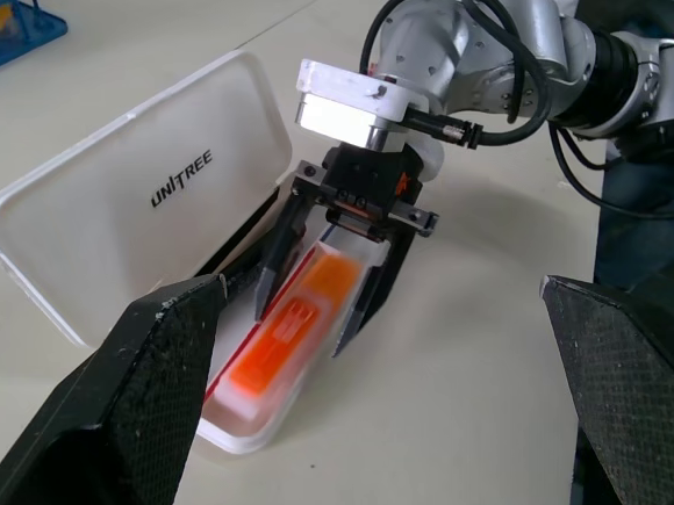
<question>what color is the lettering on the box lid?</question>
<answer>Black</answer>
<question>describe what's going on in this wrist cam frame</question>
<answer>A second robot arm with a dark two-finger gripper is reaching down over an open white case on a pale tabletop. Inside the case is an item with bright orange parts, along with something thin and red. The camera's own black textured fingers show at the left and right edges.</answer>
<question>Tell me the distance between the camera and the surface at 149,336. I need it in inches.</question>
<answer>2.6</answer>
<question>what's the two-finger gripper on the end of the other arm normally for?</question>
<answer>It's used to grasp and hold objects so the arm can pick them up and move them.</answer>
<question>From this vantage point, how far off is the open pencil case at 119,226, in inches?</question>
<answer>9.2</answer>
